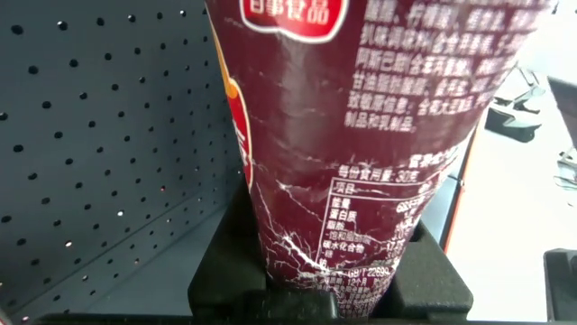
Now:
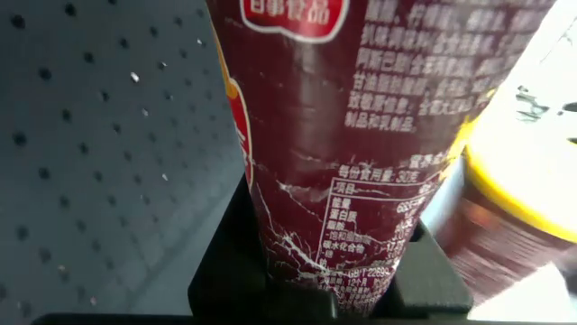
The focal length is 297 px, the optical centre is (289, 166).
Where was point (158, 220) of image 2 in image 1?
[213, 181]
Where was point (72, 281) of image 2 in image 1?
[164, 196]
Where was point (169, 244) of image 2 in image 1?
[215, 202]
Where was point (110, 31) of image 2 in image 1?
[213, 58]
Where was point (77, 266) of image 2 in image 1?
[168, 188]
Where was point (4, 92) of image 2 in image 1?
[168, 79]
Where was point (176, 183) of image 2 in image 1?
[228, 160]
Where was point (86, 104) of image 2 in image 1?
[195, 93]
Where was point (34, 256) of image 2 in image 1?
[154, 170]
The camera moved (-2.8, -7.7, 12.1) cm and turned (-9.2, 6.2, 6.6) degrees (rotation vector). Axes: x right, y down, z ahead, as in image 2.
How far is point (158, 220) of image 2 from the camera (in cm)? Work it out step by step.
Match in image 1: (213, 181)
Lens distortion: small
Corrected for the turn = (213, 181) rotated by (9.2, -6.2, -6.6) degrees = (177, 144)
Parallax in y = 144 - 220 = -76 px
Pixels from centre = 144 - 166 = -22 px
Depth = (focal length * move down - pixels from centre * move ahead) / parallax = (297 * (-7.7) - (-22) * 12.1) / (-76) = (-2286.9 - (-266.2)) / (-76) = -2020.7 / (-76) = 26.6 cm
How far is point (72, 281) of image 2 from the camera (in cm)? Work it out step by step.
Match in image 1: (164, 196)
Lens distortion: small
Corrected for the turn = (164, 196) rotated by (9.2, -6.2, -6.6) degrees = (127, 165)
Parallax in y = 165 - 281 = -116 px
Pixels from centre = 165 - 166 = -1 px
Depth = (focal length * move down - pixels from centre * move ahead) / parallax = (297 * (-7.7) - (-1) * 12.1) / (-116) = (-2286.9 - (-12.1)) / (-116) = -2274.8 / (-116) = 19.6 cm
